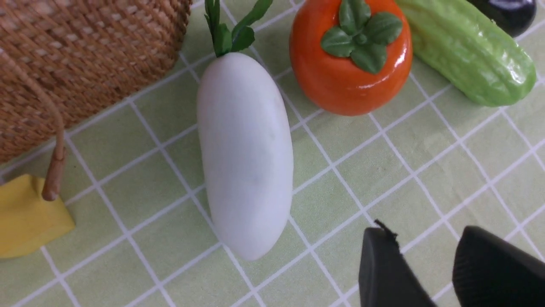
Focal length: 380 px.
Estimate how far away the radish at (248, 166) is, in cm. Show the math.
Physical size ≈ 14.4 cm
Edge pixels: (230, 32), (261, 256)
Apparent size = √((261 − 230)² + (256 − 32)²) = 226 px
Distance from the camera = focal length × physical size ÷ apparent size = 380 × 14.4 ÷ 226 = 24.2 cm
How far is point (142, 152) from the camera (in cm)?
27.4
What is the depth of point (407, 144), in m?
0.301
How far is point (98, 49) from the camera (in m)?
0.192
